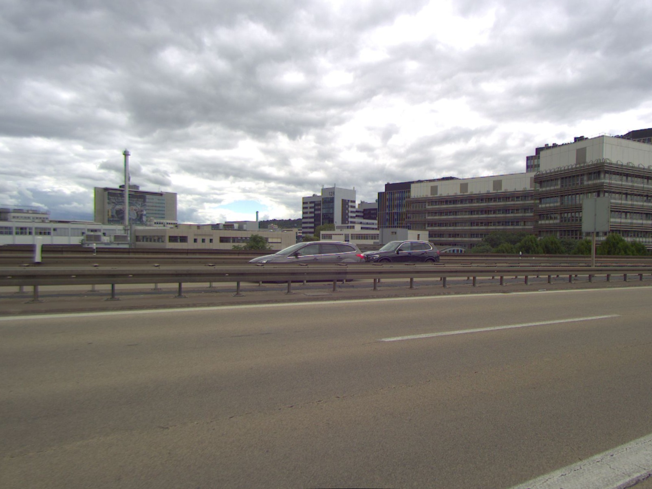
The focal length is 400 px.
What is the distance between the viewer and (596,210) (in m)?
17.2

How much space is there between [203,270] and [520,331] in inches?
268

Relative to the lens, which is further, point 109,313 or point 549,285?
point 549,285

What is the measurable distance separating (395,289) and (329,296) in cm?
216

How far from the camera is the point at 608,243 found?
58.5 metres

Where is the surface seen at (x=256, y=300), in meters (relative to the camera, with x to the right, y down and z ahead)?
(-1.57, 1.22, 9.30)

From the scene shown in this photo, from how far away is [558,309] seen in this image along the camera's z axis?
877cm

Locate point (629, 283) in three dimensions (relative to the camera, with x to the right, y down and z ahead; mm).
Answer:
(12314, 1503, 15412)

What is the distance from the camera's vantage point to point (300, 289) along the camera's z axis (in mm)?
10534

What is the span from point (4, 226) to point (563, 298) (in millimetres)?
17837

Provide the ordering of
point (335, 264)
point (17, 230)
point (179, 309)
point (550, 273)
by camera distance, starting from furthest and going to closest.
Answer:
point (550, 273) → point (17, 230) → point (335, 264) → point (179, 309)

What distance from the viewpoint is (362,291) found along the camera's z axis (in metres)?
10.6

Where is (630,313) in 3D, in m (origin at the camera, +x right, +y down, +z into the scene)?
(6.70, 1.45, 8.35)

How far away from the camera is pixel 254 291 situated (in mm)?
10214

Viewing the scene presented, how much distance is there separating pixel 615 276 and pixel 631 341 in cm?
1431

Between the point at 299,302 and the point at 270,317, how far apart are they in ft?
5.04

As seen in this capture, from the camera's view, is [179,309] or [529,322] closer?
[529,322]

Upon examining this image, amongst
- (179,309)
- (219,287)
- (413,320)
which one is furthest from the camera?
(219,287)

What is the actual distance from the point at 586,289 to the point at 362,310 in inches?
360

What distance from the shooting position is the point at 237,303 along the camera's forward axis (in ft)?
28.6

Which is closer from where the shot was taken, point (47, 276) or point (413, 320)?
point (413, 320)

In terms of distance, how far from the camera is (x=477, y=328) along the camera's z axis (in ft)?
21.9

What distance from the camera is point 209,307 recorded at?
828 cm
